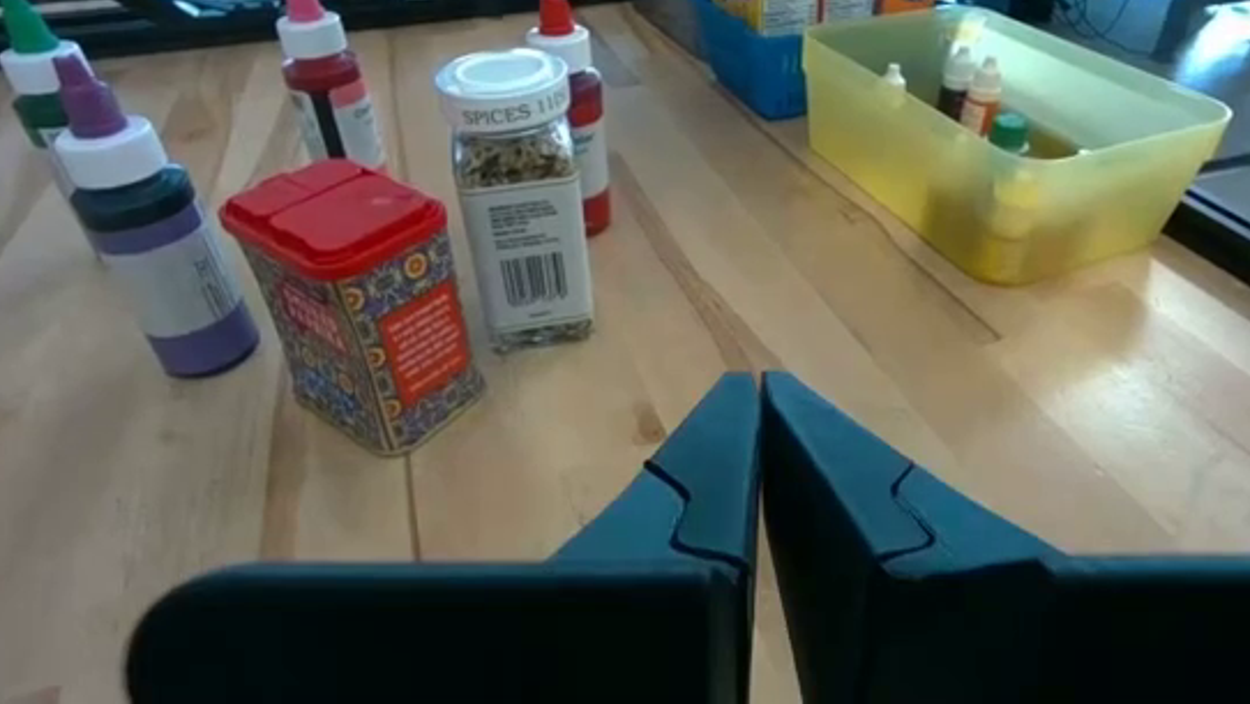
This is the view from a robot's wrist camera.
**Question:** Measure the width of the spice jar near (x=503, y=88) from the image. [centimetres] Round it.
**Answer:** Approximately 4 cm.

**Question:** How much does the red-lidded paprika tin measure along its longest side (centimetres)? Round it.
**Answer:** Somewhere around 10 cm.

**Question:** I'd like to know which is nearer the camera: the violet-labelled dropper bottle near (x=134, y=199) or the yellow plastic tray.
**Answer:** The violet-labelled dropper bottle is closer to the camera.

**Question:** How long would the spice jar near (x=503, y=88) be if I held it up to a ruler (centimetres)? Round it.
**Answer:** Best guess, 11 cm.

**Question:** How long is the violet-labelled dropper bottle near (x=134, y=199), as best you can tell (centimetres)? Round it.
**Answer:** Roughly 12 cm at its longest.

